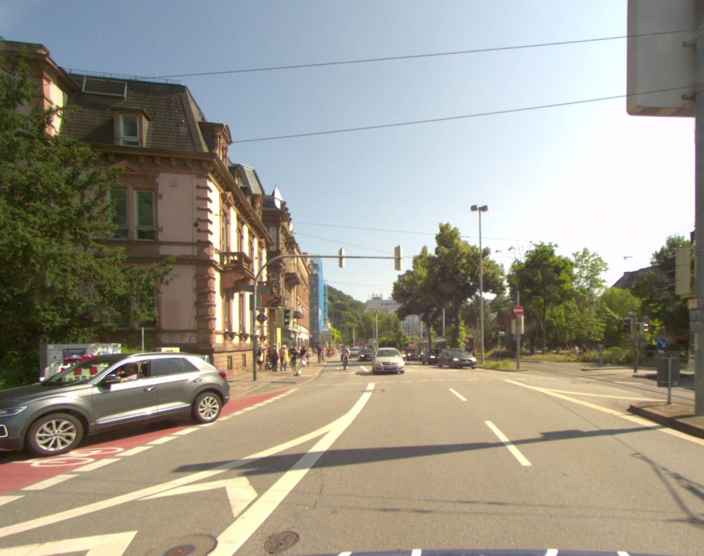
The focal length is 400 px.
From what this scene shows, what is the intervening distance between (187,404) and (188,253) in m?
12.6

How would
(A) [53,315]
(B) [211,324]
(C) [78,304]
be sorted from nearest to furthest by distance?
(A) [53,315]
(C) [78,304]
(B) [211,324]

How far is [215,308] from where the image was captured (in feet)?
65.3

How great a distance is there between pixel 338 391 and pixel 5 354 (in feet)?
36.1

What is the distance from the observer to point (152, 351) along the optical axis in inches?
751

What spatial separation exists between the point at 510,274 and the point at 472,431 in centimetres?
4885

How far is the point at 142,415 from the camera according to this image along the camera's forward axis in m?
7.67

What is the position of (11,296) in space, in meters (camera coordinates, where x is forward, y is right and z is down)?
(13.45, -9.58, 0.71)

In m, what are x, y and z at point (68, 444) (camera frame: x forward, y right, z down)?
(6.69, -4.32, 2.64)

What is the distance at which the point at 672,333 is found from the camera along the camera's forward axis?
31.2 metres

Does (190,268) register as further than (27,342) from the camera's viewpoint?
Yes

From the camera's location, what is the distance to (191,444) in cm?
750

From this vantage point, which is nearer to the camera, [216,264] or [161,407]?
[161,407]

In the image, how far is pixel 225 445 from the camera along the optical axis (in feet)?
23.8

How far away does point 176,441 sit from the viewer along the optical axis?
7868mm

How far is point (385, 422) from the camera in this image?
8.40 metres

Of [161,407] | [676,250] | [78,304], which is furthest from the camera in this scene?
[676,250]

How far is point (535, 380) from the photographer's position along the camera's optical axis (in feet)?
63.7

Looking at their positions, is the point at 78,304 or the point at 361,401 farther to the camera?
the point at 78,304

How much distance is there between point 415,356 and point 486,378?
22513mm

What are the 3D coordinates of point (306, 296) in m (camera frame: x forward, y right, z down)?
(71.33, -7.16, 3.42)

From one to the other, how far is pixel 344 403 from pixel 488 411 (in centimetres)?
419

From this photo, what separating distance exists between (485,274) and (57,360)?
31.0 metres
